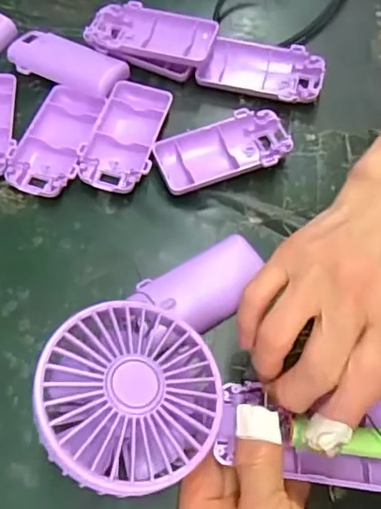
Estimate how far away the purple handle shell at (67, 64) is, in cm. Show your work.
Endpoints: (10, 44), (126, 79)
True span: about 9.4 cm
Apparent span = sqrt((126 - 10)^2 + (79 - 44)^2) = 121 px
Focal length: about 530 px
Depth = focal length * true span / apparent span = 530 * 9.4 / 121 = 41.2 cm
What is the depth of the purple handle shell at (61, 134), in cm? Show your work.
Endpoints: (74, 88), (32, 195)
True span: about 8.3 cm
Apparent span = sqrt((74 - 32)^2 + (195 - 88)^2) = 115 px
Depth = focal length * true span / apparent span = 530 * 8.3 / 115 = 38.3 cm
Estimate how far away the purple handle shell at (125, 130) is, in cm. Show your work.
Endpoints: (140, 84), (106, 191)
True span: about 8.1 cm
Apparent span = sqrt((140 - 106)^2 + (191 - 84)^2) = 112 px
Depth = focal length * true span / apparent span = 530 * 8.1 / 112 = 38.3 cm
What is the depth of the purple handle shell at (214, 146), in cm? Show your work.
Endpoints: (159, 169), (284, 128)
True span: about 9.5 cm
Apparent span = sqrt((284 - 159)^2 + (169 - 128)^2) = 132 px
Depth = focal length * true span / apparent span = 530 * 9.5 / 132 = 38.1 cm
